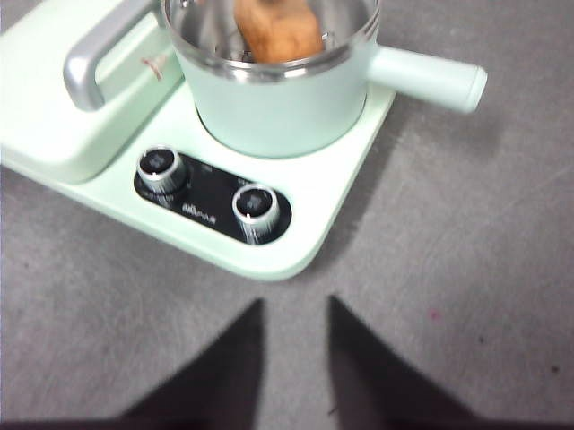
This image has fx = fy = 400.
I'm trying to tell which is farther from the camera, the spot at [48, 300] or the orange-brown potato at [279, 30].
spot at [48, 300]
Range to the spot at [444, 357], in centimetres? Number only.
30.3
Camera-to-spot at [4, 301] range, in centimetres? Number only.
34.2
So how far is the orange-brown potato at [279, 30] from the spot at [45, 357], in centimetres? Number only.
30.7
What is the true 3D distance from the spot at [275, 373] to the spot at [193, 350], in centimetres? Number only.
6.7
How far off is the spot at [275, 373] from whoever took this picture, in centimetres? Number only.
30.4
